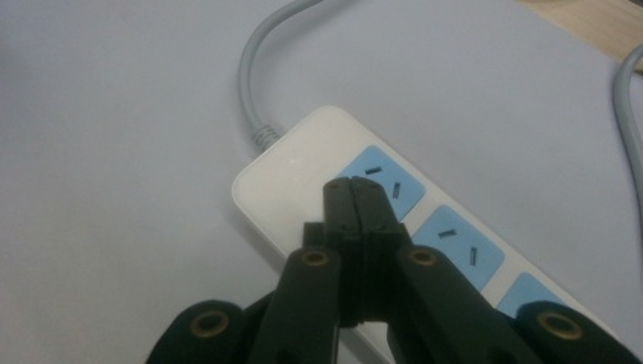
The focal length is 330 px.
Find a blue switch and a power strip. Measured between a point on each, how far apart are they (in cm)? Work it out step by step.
Blue switch: pixel (448, 234), depth: about 14.2 cm
Power strip: pixel (329, 147), depth: about 15.8 cm
Gap in the image plane: about 6.4 cm
Depth gap = 15.8 - 14.2 = 1.6 cm
Distance = sqrt(gap in the image plane^2 + depth gap^2) = sqrt(6.4^2 + 1.6^2) = 6.6 cm
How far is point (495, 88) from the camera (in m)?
0.209
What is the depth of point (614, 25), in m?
0.255
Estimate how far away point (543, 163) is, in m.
0.190
